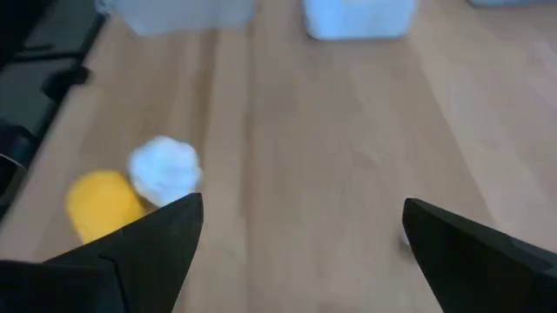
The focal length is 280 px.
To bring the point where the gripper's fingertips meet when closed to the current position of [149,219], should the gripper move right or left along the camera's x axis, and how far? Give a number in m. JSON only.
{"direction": "left", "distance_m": 0.047}

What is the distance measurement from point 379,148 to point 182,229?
0.212 m

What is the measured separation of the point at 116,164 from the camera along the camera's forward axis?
281 millimetres

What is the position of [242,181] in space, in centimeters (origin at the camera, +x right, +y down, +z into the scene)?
(-3.4, 2.1, 25.4)

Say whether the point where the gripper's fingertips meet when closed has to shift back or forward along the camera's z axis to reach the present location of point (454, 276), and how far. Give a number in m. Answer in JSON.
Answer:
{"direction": "back", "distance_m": 0.029}

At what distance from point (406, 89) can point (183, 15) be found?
0.995 feet

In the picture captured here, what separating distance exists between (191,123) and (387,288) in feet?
0.777

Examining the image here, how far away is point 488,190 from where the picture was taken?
22.5 centimetres

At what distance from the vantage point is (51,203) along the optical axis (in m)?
0.263

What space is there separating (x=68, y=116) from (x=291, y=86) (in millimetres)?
263

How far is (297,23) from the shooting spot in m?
0.377

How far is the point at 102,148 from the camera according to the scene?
0.294m

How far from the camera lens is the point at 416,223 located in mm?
98

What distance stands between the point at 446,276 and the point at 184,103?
11.75 inches

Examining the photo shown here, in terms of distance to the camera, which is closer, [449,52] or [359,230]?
[359,230]

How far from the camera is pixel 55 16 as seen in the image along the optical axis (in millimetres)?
464

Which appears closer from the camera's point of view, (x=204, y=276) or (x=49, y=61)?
(x=204, y=276)

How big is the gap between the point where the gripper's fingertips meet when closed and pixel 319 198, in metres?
0.131

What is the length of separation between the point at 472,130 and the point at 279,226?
0.644ft

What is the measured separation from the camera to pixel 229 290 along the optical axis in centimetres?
20.6

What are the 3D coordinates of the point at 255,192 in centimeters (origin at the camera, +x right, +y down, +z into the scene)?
(-2.2, 3.0, 24.7)

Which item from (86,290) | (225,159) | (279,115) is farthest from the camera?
(279,115)

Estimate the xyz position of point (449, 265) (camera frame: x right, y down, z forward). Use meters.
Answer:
(0.050, 0.032, 0.082)

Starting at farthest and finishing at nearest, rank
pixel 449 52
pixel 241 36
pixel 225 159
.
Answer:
pixel 241 36, pixel 449 52, pixel 225 159

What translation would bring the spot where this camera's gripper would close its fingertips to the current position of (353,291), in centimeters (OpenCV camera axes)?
(4.1, 7.5, 8.7)

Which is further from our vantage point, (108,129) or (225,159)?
(108,129)

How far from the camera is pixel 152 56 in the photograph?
0.373 m
